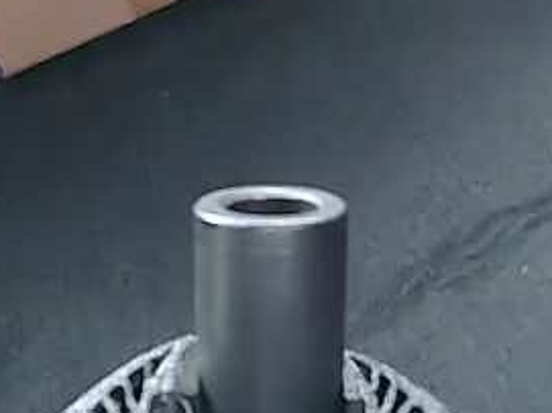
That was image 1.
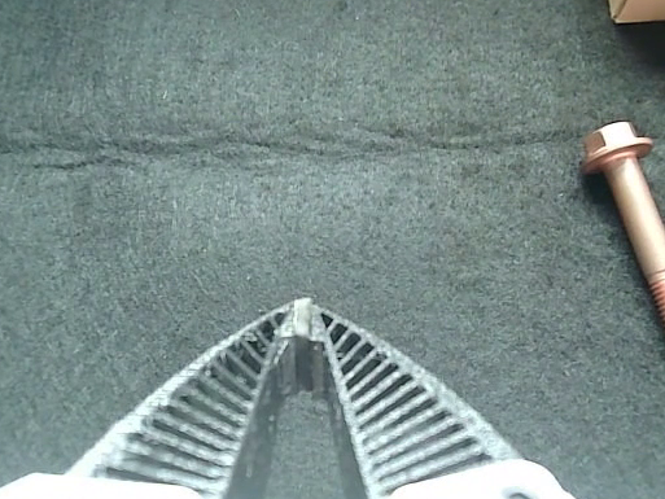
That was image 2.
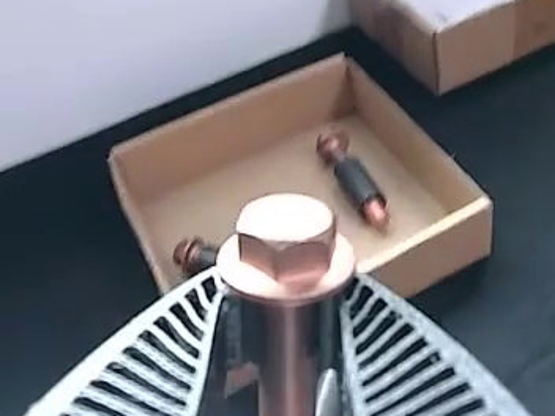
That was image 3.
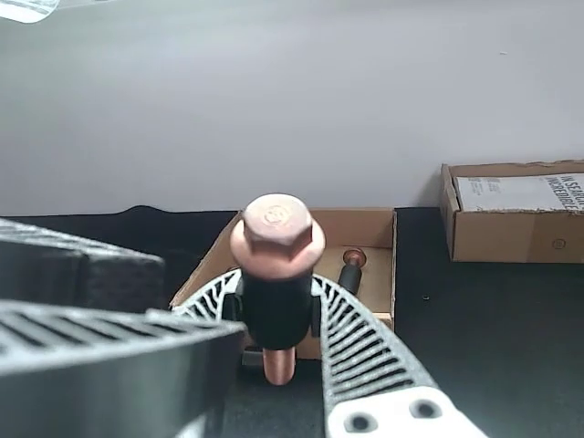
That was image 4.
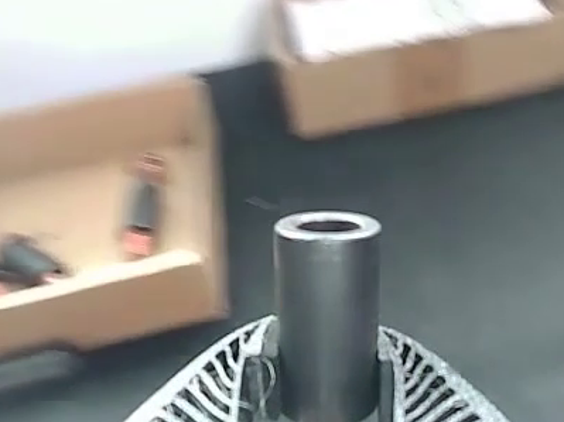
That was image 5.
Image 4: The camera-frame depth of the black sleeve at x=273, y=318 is 4.4 inches.
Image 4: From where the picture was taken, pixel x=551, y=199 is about 14.9 inches away.
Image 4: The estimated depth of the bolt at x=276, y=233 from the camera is 3.9 inches.
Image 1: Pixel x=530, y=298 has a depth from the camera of 11.0 inches.
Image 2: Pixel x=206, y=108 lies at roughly 7.7 inches from the camera.
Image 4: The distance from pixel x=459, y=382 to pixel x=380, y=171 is 10.6 inches.
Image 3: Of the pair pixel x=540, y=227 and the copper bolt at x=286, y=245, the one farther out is pixel x=540, y=227.
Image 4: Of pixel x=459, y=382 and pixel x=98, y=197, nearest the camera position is pixel x=459, y=382.
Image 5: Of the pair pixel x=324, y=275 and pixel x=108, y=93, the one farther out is pixel x=108, y=93.
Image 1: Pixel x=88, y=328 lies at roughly 12.2 inches from the camera.
